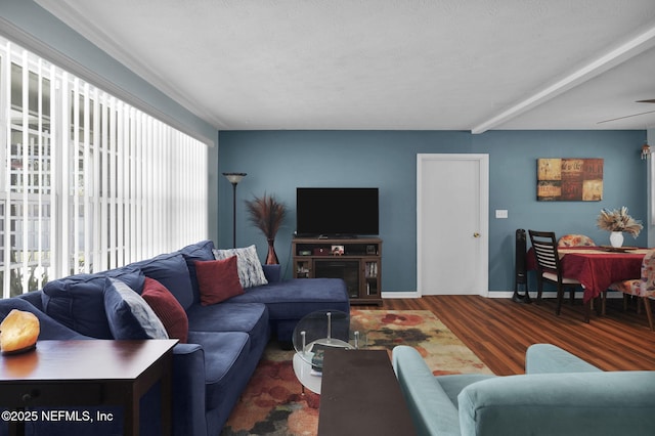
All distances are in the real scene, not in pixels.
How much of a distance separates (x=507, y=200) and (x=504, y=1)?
3.77 m

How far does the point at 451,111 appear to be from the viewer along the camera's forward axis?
427cm

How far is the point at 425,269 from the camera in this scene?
5.39 m

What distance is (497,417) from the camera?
801 millimetres

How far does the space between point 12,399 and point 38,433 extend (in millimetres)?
517

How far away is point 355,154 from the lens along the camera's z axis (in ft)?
17.3

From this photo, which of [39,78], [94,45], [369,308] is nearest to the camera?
[39,78]

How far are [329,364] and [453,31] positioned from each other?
224 centimetres

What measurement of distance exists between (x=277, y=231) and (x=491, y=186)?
3.20 meters

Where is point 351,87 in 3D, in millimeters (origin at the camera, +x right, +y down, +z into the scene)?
(230, -1247, 3453)

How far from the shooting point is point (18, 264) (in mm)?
1903

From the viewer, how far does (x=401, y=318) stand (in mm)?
4191

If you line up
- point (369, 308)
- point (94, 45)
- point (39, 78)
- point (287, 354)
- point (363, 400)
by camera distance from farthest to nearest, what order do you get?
1. point (369, 308)
2. point (287, 354)
3. point (94, 45)
4. point (39, 78)
5. point (363, 400)

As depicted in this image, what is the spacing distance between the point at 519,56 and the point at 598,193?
360 cm

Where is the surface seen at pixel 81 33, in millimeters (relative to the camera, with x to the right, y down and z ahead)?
(-1548, -1162, 2273)

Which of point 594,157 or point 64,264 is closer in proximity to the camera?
point 64,264

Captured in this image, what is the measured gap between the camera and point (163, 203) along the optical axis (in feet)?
11.9

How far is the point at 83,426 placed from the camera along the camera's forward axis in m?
1.58

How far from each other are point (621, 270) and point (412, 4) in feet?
12.8

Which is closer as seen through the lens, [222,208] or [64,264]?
[64,264]

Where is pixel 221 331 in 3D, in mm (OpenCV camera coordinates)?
(-730, 779, 2490)

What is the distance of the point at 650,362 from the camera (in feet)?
9.78

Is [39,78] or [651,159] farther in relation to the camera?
[651,159]
